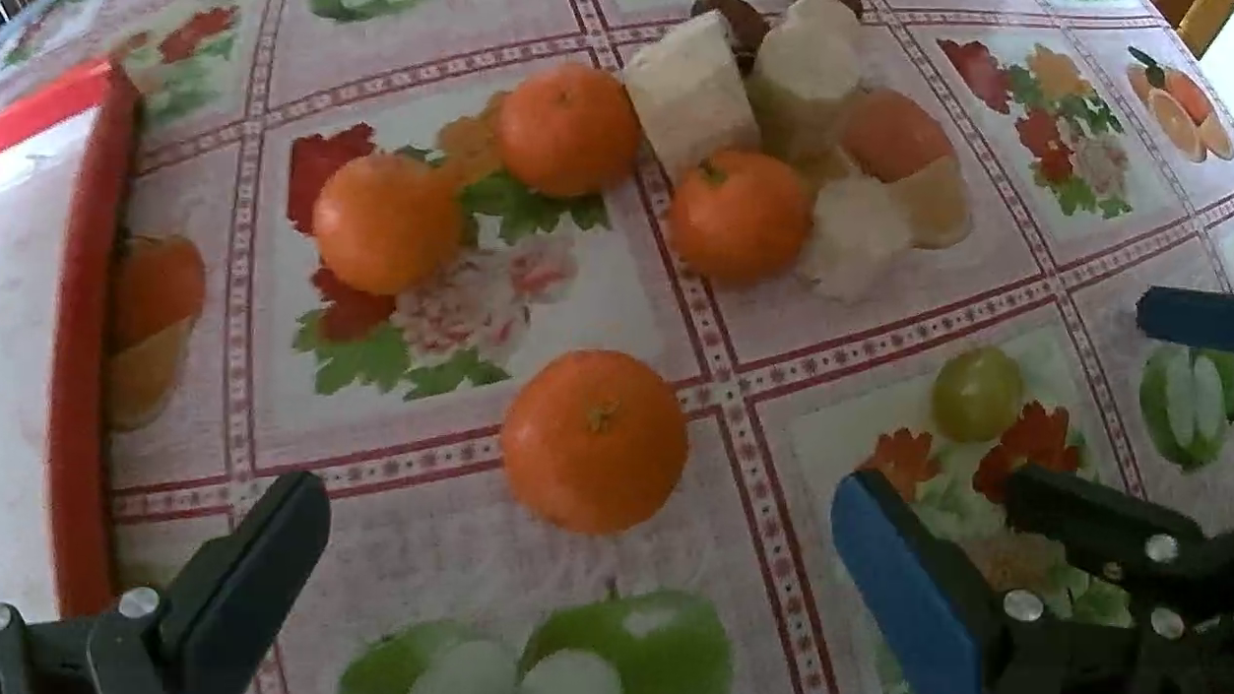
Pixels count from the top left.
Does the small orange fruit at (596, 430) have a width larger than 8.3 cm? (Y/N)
N

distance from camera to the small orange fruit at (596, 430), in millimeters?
104 mm

